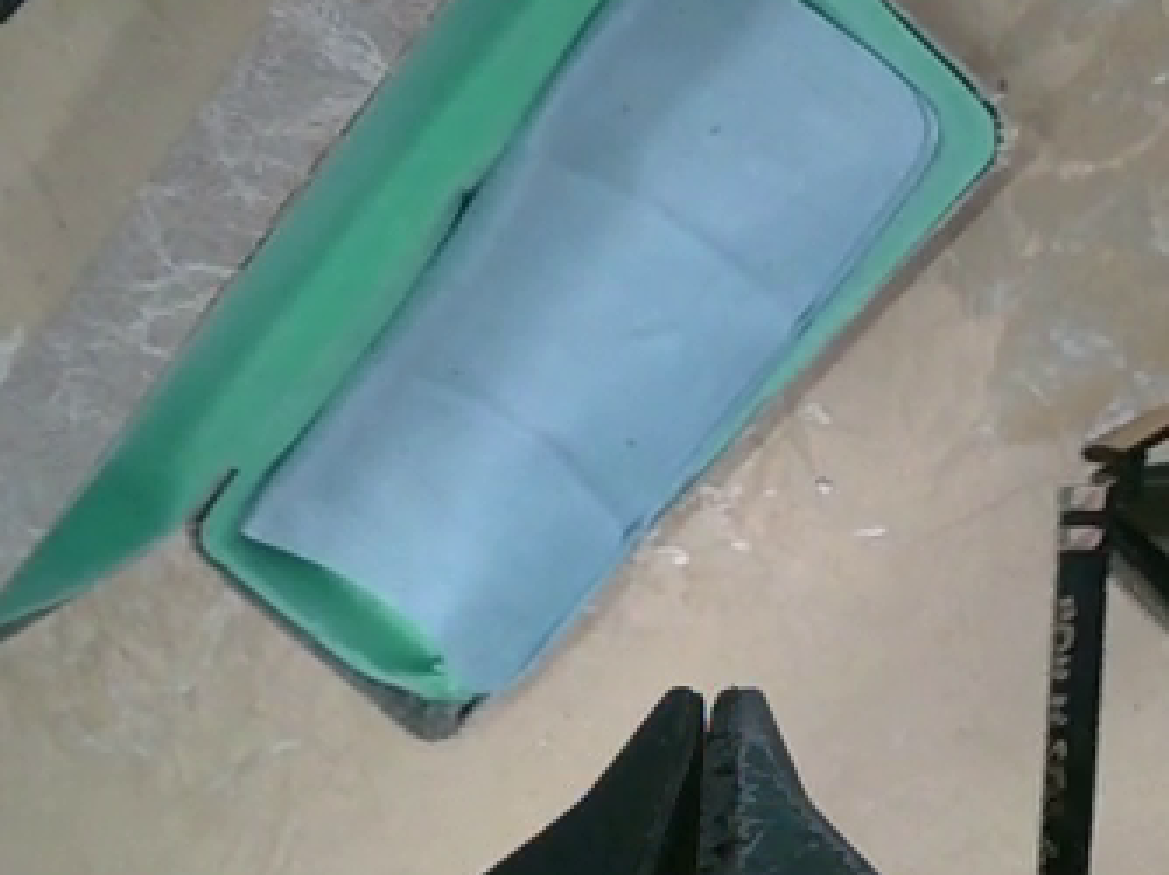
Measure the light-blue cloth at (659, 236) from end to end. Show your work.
True size ≈ 13.8 cm
Endpoints: (396, 606), (816, 16)
Size in the image = √((816 − 396)² + (606 − 16)²) = 724 px
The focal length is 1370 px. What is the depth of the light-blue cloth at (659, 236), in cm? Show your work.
Distance = focal length × true size / size in the image = 1370 × 13.8 / 724 = 26.1 cm
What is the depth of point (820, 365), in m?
0.256
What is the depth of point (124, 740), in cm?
28.9
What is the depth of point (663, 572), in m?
0.271
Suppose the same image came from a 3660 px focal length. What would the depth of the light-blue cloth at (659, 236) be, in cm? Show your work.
Distance = focal length × true size / size in the image = 3660 × 13.8 / 724 = 69.8 cm
